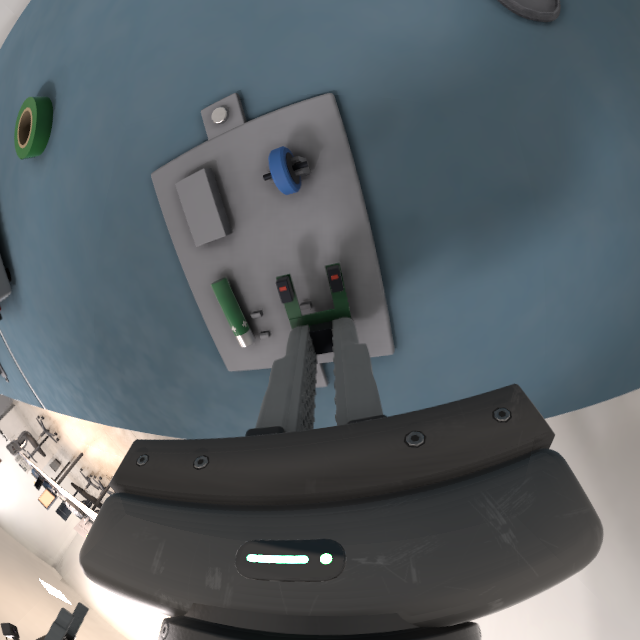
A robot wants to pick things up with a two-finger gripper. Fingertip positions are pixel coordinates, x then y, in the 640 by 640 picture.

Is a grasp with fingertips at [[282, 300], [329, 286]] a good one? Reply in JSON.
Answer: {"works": false, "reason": "misses"}

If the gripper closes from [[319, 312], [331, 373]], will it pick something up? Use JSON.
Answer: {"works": false, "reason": "misses"}

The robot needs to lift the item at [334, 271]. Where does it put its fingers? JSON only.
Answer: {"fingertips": [[313, 277], [366, 264]]}

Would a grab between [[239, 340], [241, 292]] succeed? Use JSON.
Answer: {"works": false, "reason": "slips"}

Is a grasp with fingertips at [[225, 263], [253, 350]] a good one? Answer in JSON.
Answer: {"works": true}

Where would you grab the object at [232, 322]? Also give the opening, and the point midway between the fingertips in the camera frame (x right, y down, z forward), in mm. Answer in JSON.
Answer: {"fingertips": [[216, 315], [257, 304]], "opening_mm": 32, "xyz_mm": [-52, -6, 172]}

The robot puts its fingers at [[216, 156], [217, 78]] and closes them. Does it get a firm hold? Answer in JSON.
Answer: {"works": false, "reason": "misses"}

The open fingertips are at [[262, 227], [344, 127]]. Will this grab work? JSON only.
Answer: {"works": true}

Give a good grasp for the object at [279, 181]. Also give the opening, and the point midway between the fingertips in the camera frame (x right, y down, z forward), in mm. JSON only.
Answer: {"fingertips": [[288, 215], [296, 126]], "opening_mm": 45, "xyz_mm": [-13, -71, 125]}

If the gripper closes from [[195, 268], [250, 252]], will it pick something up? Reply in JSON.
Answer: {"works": false, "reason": "misses"}

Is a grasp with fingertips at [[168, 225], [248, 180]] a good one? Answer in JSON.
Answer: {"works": true}

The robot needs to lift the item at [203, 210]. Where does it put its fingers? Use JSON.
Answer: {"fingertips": [[176, 220], [238, 193]]}

